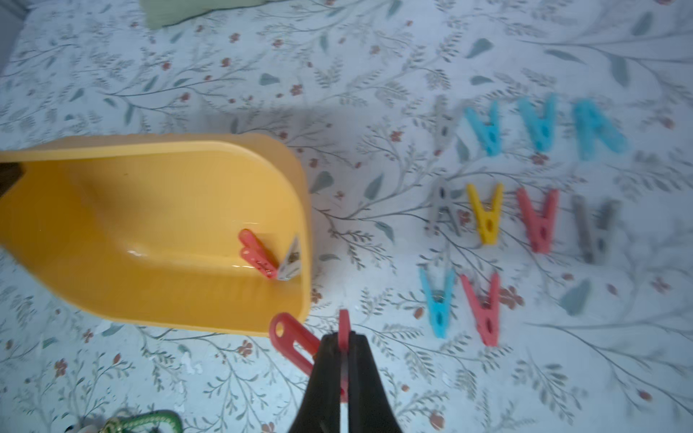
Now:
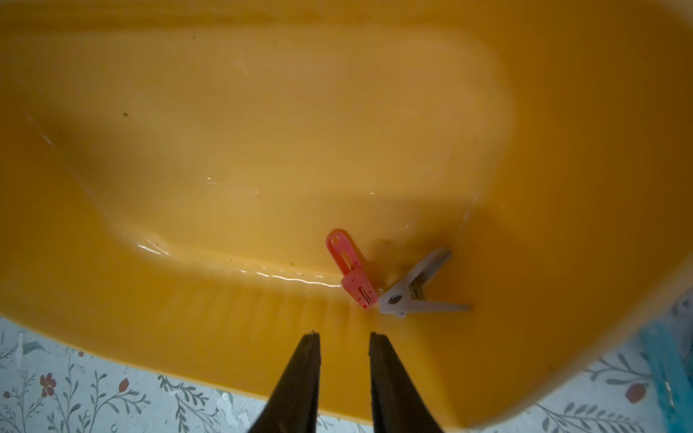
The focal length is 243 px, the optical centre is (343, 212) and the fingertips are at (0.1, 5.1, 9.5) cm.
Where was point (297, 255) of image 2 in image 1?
[231, 251]
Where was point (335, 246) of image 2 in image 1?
[244, 238]
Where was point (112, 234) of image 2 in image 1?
[117, 247]
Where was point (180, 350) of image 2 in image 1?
[156, 313]
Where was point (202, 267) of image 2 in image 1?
[171, 263]
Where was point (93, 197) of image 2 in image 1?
[107, 224]
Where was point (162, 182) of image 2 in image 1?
[149, 212]
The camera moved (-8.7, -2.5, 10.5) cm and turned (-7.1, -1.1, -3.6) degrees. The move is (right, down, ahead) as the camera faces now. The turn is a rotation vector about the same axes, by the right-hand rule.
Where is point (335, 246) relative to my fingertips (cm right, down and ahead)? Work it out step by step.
In image 1: (244, 238)
Lens distortion: small
Corrected for the turn = (244, 238) rotated by (7.1, 1.1, 3.6) degrees = (249, 202)
Disparity in x = 249 - 335 = -86 px
Pixels from centre = 249 - 343 = -94 px
Depth = (focal length × move right - pixels from centre × move ahead) / disparity = (243 × (-8.7) - (-94) × 10.5) / (-86) = (-2114.1 - (-987)) / (-86) = -1127.1 / (-86) = 13.1 cm
Right of the camera = (x - centre x) × depth / focal length = (335 - 343) × 13.1 / 243 = -0.4 cm
Down from the camera = (y - centre y) × depth / focal length = (246 - 212) × 13.1 / 243 = 1.8 cm
From the fingertips = (right, down, depth) - fingertips = (-0.4, 1.8, 13.1) - (0.1, 5.1, 9.5) = (-0.5, -3.3, 3.6) cm
Between the fingers? no
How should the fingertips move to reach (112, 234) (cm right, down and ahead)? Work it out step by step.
In image 1: (117, 247)
Lens distortion: small
Corrected for the turn = (117, 247) rotated by (7.1, 1.1, 3.6) degrees = (126, 203)
Disparity in y = 203 - 234 = -31 px
Pixels from centre = 203 - 212 = -9 px
Depth = (focal length × move down - pixels from centre × move ahead) / disparity = (243 × (-2.5) - (-9) × 10.5) / (-31) = (-607.5 - (-94.5)) / (-31) = -513 / (-31) = 16.5 cm
Right of the camera ≈ -15.8 cm
Down from the camera ≈ 1.4 cm
From the fingertips = (right, down, depth) - fingertips = (-15.8, 1.4, 16.5) - (0.1, 5.1, 9.5) = (-15.9, -3.7, 7.0) cm
Between the fingers? no
